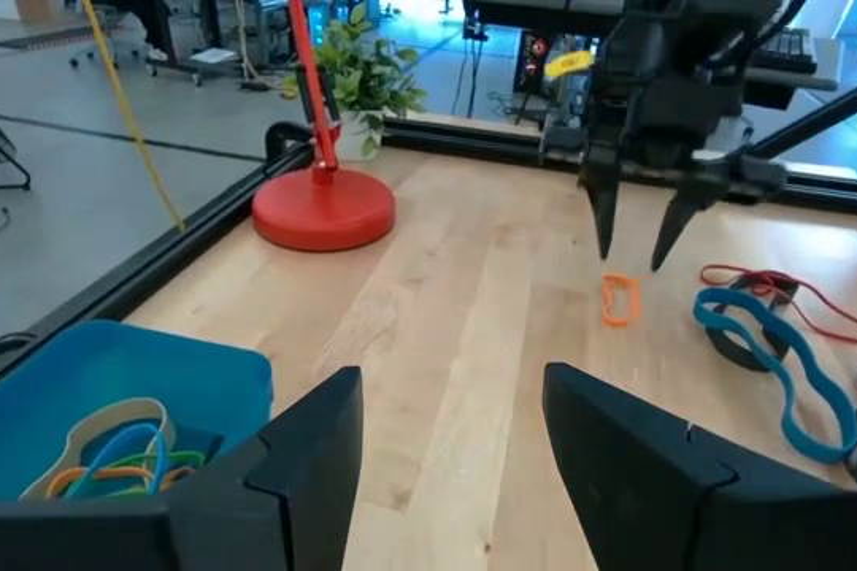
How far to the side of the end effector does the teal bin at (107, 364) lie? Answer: Left by 18.4 cm.
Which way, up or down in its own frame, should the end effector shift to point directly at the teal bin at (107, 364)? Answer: Down.
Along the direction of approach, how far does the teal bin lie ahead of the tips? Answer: 16.9 cm.
